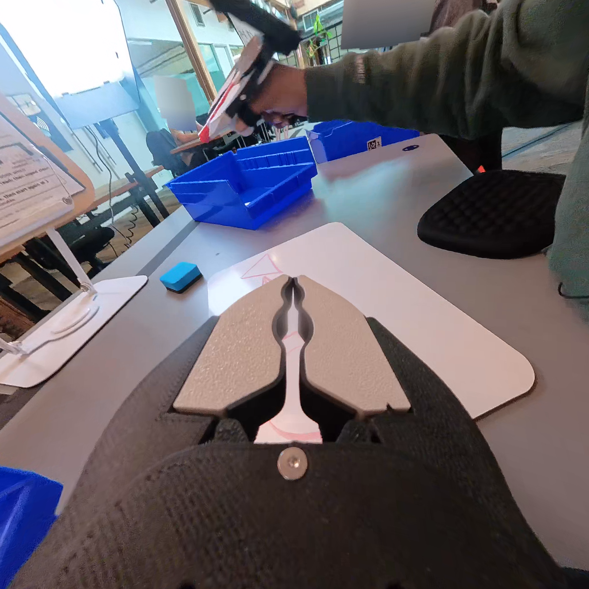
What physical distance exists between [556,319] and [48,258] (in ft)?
5.966

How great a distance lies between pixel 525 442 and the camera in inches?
5.53

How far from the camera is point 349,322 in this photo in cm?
9.3

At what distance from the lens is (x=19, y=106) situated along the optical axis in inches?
138.31

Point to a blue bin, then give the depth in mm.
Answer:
[245, 188], 725 mm

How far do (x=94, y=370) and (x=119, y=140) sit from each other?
2.473ft

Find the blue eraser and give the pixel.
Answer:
[180,276]

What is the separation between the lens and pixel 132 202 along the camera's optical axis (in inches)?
76.93

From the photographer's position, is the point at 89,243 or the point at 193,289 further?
the point at 89,243

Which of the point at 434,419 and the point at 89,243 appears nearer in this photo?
the point at 434,419

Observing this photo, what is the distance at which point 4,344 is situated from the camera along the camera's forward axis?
1.139ft

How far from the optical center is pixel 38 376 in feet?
1.068

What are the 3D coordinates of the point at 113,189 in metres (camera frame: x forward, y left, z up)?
(1.880, 1.376, 0.802)

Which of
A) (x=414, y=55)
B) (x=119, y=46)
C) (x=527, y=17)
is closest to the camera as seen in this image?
(x=527, y=17)

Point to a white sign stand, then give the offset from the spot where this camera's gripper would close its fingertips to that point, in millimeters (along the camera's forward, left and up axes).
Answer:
[73, 321], offset (251, 353, -53)

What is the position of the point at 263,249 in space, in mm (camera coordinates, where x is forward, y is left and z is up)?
(412, 51, 74)

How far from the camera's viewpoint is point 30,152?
14.15 inches

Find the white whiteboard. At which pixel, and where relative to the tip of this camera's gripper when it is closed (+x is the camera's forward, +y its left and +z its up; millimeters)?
(414, 318), offset (78, -108, -31)

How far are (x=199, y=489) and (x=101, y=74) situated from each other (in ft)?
3.091

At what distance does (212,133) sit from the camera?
16.19 inches

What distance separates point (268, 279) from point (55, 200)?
33.8 cm
